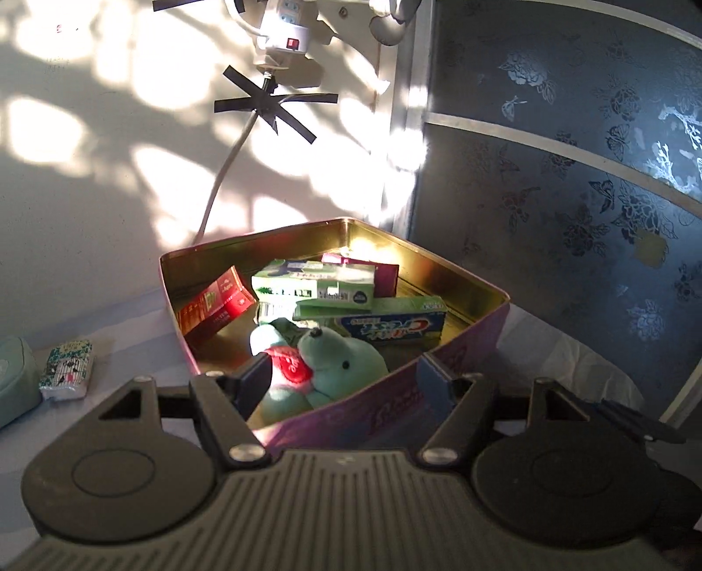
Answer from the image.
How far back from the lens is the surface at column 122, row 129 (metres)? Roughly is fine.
0.31 m.
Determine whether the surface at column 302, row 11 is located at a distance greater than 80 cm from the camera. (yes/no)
No.
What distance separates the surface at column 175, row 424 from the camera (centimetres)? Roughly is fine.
22 cm.
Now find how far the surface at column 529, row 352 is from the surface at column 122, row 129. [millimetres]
584 mm.
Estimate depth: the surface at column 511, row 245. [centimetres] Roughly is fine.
55 cm.
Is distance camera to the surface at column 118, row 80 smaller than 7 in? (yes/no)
No.
